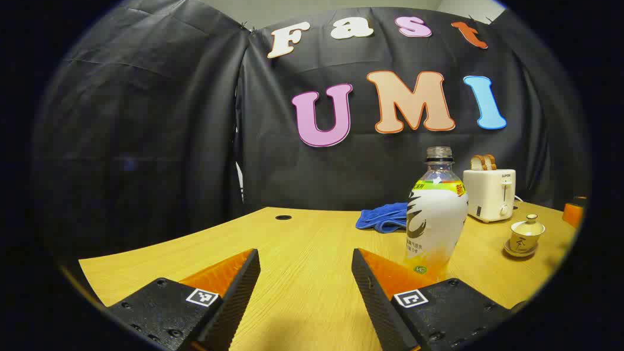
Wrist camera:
In this picture, how far from the camera is the spot at x=422, y=156?
71.2 cm.
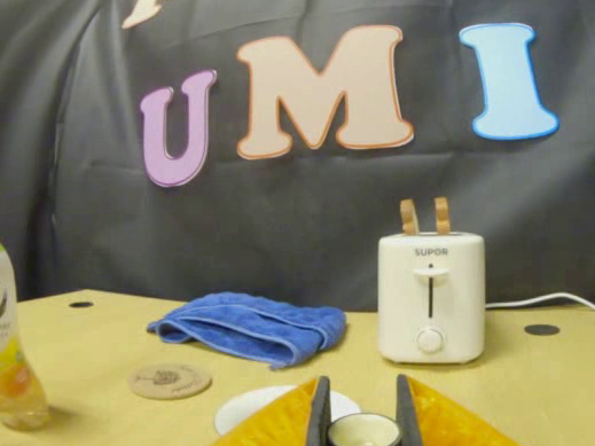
In this picture, how far from the camera is the blue towel at pixel x=252, y=327?
48.9 cm.
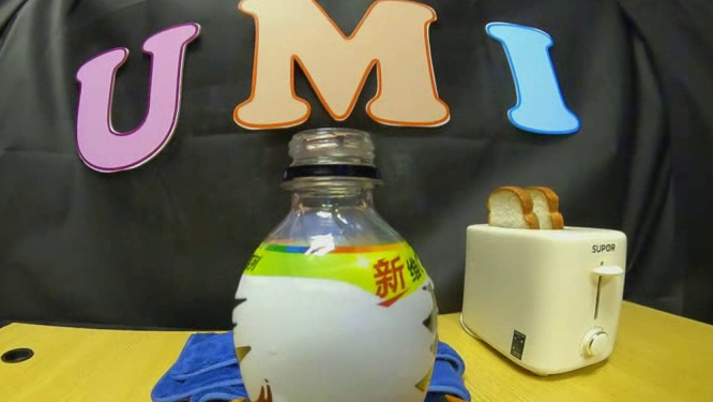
In this picture, how far from the camera is the spot at x=317, y=395?
8.1 cm.
